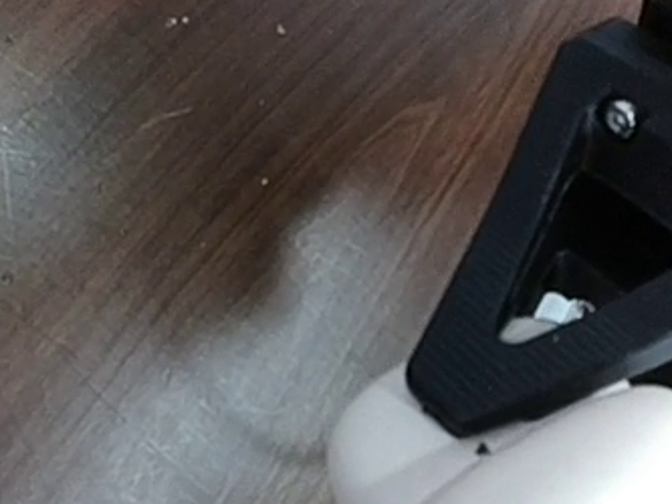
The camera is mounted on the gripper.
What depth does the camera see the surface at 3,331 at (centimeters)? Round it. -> 20 centimeters
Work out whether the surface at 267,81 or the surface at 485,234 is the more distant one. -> The surface at 267,81
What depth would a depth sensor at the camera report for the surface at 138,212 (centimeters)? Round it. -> 22 centimeters
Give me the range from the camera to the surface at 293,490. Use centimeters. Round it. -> 25 centimeters
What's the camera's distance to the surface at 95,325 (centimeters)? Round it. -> 22 centimeters
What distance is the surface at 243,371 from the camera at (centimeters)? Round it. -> 24 centimeters
